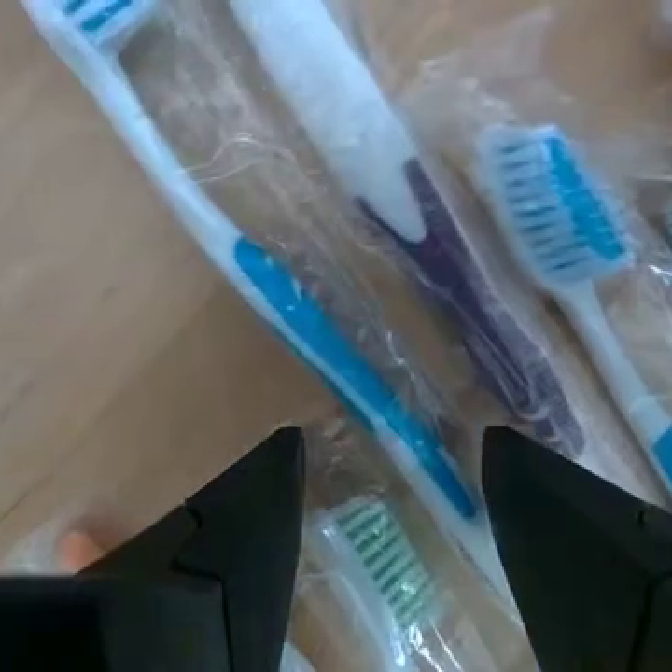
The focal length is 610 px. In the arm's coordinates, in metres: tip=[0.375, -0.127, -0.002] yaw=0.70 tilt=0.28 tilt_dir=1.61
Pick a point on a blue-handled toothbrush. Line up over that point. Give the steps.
Blue-handled toothbrush: pixel (327, 364)
Spot straight below the gripper: (387, 447)
Error right in the picture ~ -0.011 m
Error up in the picture ~ 0.016 m
Picture right, in the arm's axes = (cos(yaw), sin(yaw)) = (cos(0.70), sin(0.70)) = (0.765, 0.644)
Picture up, in the arm's axes = (-sin(yaw), cos(yaw)) = (-0.644, 0.765)
Move = error right * picture right + error up * picture up = -0.011 * (0.765, 0.644) + 0.016 * (-0.644, 0.765) = (-0.019, 0.005) m
Goal = tip + move = (0.375, -0.127) + (-0.019, 0.005) = (0.356, -0.122) m
Distance to move = sqrt((-0.019)**2 + 0.005**2) = 0.01965 m
Lined up before the move (within 0.02 m)? 0.01965 < 0.02, so yes
